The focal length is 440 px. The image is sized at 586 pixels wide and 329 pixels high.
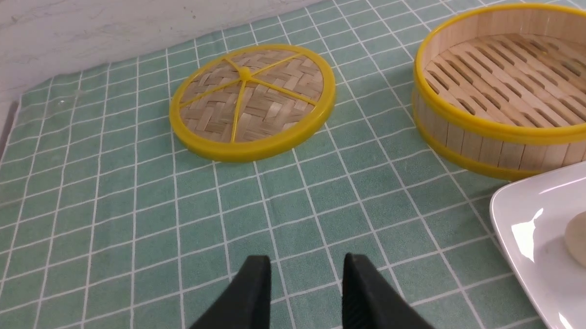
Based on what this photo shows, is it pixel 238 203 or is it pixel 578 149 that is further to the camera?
pixel 238 203

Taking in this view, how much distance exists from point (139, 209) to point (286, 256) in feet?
0.66

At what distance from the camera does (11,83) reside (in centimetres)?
68.5

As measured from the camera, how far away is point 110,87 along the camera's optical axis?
73.1 cm

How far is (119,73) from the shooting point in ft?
2.48

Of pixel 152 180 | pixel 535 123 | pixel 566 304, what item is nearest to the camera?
pixel 566 304

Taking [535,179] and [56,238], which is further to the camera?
[56,238]

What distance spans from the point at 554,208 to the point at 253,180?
0.31m

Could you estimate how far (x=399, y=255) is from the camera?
0.42 m

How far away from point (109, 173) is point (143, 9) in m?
0.27

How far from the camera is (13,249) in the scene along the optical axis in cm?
51.8

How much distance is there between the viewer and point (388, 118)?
558 mm

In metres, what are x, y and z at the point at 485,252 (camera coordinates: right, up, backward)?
(0.177, -0.081, -0.406)

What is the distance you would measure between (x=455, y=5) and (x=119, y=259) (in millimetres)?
616

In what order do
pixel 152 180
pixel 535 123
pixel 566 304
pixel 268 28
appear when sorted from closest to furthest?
pixel 566 304, pixel 535 123, pixel 152 180, pixel 268 28

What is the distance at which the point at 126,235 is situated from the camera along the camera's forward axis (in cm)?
50.3

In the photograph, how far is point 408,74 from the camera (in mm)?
610

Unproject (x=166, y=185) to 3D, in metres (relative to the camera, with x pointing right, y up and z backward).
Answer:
(-0.158, -0.027, -0.546)

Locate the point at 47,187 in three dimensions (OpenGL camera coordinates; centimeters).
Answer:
(-32.6, -3.1, -58.4)

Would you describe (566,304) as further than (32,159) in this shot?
No

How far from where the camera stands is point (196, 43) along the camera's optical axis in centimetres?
75.9

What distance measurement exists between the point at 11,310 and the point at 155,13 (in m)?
0.46

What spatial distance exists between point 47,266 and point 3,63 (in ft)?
1.16
